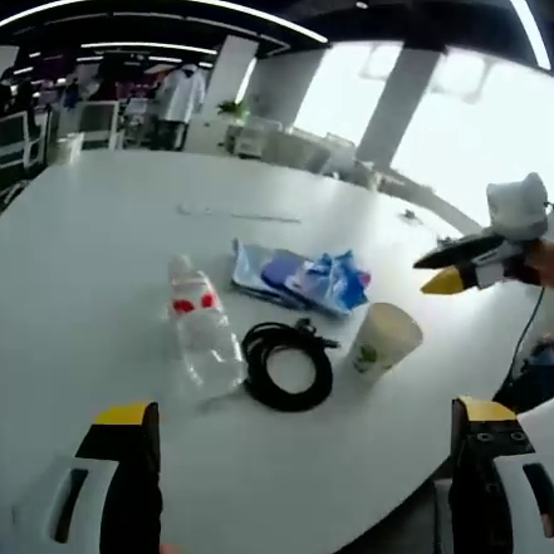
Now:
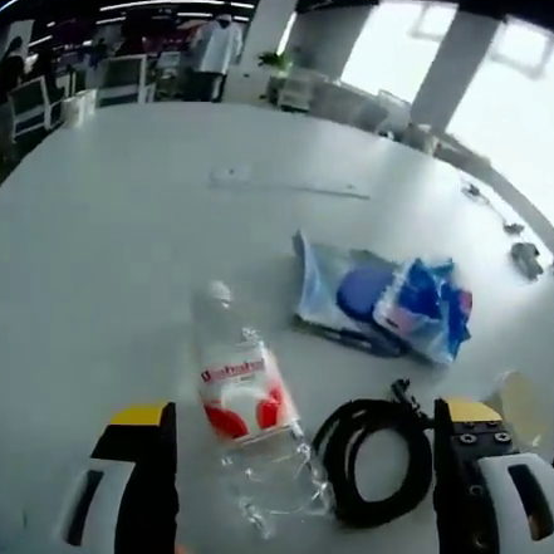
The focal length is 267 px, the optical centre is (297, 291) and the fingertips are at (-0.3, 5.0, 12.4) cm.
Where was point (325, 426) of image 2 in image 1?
[249, 338]
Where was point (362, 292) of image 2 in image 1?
[278, 270]
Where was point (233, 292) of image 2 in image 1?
[192, 262]
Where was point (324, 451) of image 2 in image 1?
[248, 353]
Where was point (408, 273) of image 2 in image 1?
[318, 262]
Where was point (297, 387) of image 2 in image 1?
[230, 314]
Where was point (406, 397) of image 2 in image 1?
[308, 328]
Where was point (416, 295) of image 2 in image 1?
[321, 274]
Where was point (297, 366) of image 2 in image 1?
[231, 308]
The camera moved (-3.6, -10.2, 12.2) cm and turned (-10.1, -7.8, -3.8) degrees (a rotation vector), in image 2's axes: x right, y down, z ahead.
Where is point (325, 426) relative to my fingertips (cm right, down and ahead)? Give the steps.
Match in image 1: (249, 338)
Lens distortion: too large to triangulate
Estimated depth ≈ 17.9 cm
Right of the camera ≈ 2.1 cm
Down from the camera ≈ 9.9 cm
From the fingertips = (right, down, depth) - fingertips = (2.1, 9.9, 17.9) - (-0.3, 5.0, 12.4) = (2.4, 4.9, 5.5) cm
Is that point where the fingertips would close? no
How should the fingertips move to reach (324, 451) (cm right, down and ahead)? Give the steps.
Match in image 1: (248, 353)
Lens distortion: too large to triangulate
Estimated depth ≈ 16.6 cm
Right of the camera ≈ 1.9 cm
Down from the camera ≈ 11.4 cm
From the fingertips = (right, down, depth) - fingertips = (1.9, 11.4, 16.6) - (-0.3, 5.0, 12.4) = (2.2, 6.4, 4.2) cm
Is that point where the fingertips would close? no
